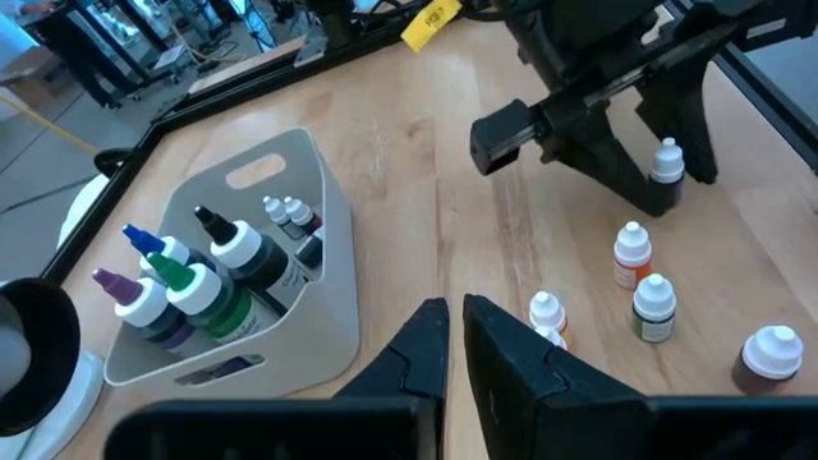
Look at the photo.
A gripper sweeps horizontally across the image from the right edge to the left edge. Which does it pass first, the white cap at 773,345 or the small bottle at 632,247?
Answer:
the white cap
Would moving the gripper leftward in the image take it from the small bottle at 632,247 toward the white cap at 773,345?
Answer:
no
